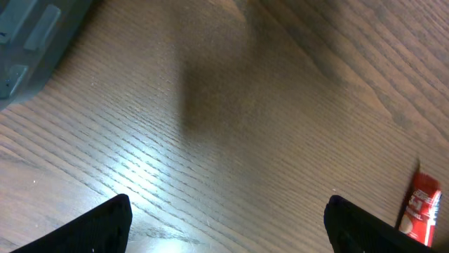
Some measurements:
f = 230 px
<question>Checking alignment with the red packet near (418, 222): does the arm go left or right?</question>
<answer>Right</answer>
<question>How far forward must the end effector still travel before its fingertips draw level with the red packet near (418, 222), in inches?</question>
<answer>3.4 in</answer>
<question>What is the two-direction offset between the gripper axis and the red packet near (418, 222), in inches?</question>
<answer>7.4 in right / 4.2 in down</answer>
